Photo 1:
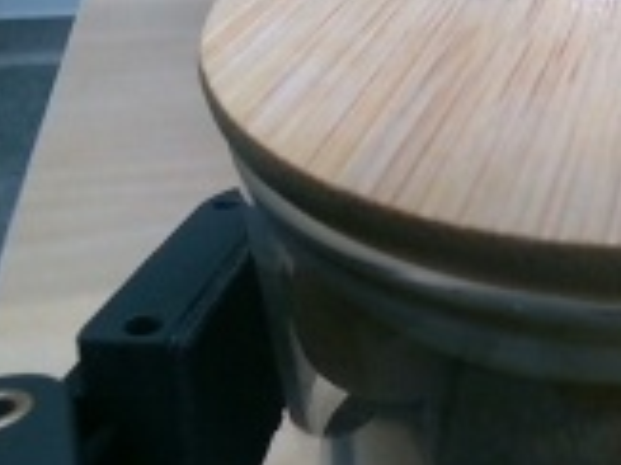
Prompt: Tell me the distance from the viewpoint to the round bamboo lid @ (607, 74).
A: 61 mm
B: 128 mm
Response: A: 61 mm

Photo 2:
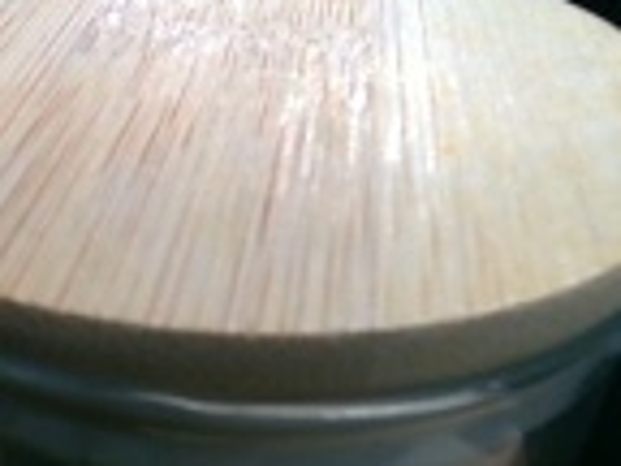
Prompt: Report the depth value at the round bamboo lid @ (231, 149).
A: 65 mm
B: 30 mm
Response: A: 65 mm

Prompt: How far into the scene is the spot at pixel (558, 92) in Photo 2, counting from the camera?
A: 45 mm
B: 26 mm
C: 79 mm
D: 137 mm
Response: C: 79 mm

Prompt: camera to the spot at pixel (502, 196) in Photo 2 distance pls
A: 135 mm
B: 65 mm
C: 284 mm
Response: B: 65 mm

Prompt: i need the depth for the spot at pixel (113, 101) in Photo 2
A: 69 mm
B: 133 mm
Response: A: 69 mm

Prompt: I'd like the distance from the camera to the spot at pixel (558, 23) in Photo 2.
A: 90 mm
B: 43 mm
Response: A: 90 mm

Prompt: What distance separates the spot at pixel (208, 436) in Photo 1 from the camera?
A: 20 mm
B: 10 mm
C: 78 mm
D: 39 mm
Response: C: 78 mm

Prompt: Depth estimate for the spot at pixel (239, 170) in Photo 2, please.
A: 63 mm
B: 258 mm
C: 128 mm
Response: A: 63 mm

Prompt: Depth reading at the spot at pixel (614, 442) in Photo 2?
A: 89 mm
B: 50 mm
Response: A: 89 mm

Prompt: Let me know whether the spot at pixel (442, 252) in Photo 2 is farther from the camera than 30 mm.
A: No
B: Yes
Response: B: Yes

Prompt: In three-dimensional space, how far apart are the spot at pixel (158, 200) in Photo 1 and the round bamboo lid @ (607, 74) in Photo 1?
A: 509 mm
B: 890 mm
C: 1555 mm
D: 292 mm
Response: D: 292 mm

